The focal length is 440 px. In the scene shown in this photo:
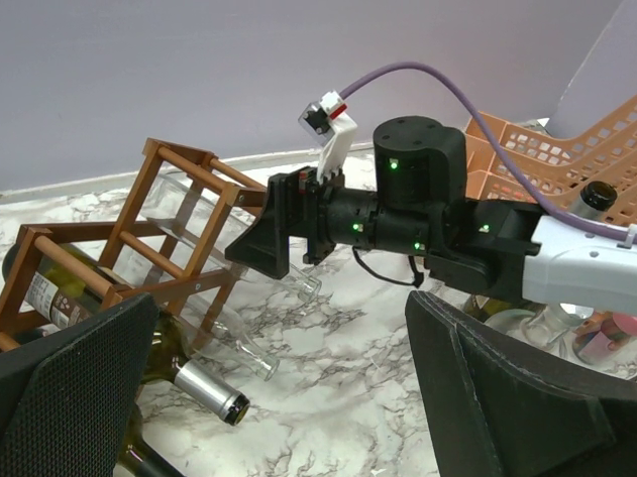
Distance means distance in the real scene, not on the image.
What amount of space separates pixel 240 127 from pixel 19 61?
33.2 centimetres

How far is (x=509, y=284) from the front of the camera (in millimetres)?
355

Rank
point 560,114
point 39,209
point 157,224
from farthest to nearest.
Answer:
point 560,114, point 39,209, point 157,224

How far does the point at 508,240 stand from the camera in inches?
13.79

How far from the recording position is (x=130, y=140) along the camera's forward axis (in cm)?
71.6

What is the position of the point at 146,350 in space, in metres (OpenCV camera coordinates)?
(-0.055, 0.036, 0.138)

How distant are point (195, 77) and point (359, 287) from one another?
1.341 ft

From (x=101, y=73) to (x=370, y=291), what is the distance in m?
0.505

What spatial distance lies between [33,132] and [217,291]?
1.300 ft

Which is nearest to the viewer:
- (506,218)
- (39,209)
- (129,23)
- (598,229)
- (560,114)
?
(598,229)

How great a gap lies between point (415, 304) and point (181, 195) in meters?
0.460

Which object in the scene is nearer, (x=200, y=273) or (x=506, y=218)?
(x=506, y=218)

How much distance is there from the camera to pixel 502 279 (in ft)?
1.172

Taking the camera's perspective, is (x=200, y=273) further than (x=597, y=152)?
No

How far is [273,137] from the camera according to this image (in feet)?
2.651

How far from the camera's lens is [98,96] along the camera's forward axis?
639mm

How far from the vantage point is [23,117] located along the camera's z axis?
62.8 centimetres

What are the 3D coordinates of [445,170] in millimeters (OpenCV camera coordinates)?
(98, -52, 342)

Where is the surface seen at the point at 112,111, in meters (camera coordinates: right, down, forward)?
(-0.320, -0.197, 0.666)

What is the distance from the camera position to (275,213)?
1.333 feet

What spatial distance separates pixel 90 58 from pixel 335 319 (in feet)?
1.644

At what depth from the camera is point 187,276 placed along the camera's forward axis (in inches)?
17.57
